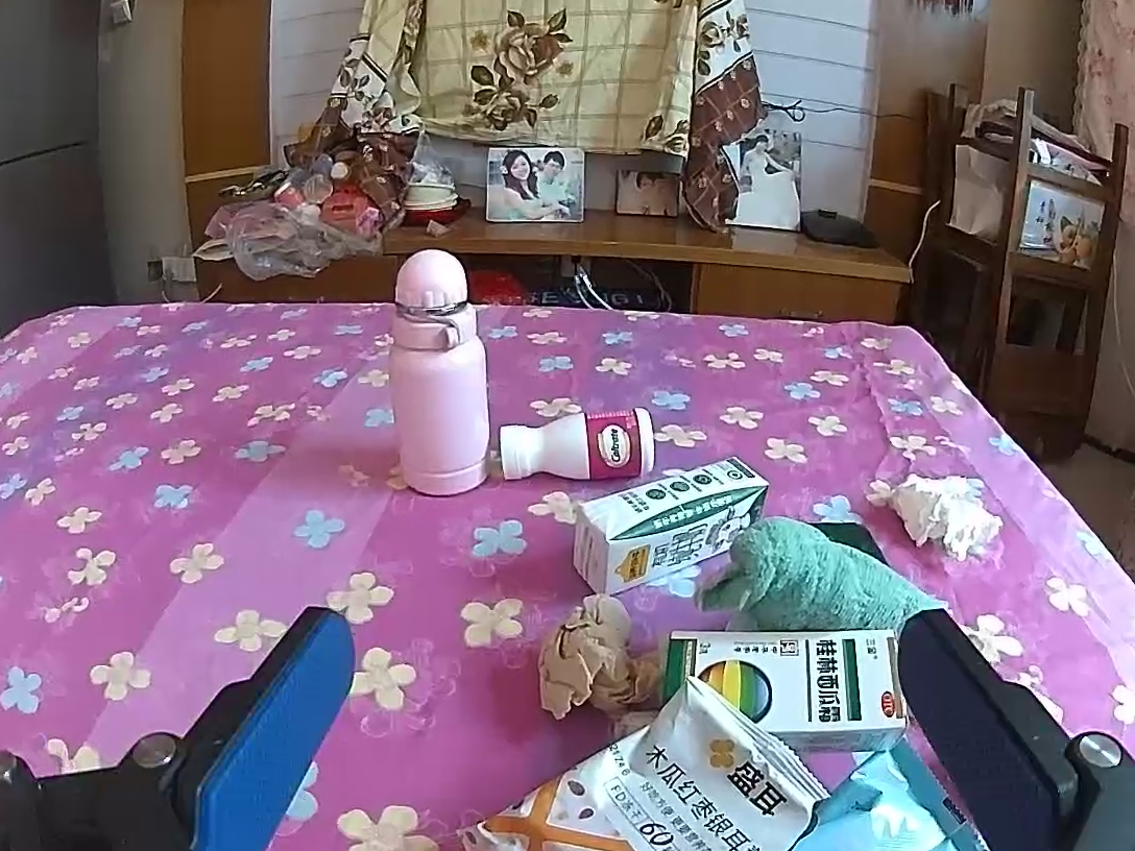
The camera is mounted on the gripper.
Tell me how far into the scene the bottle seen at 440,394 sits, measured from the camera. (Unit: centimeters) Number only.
40.4
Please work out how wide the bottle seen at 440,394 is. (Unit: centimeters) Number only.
6.3
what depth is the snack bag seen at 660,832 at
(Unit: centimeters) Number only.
19.6
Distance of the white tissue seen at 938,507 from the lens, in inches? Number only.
16.1
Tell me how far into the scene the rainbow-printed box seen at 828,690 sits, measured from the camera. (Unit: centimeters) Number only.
23.9
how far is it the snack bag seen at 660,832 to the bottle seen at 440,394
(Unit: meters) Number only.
0.297
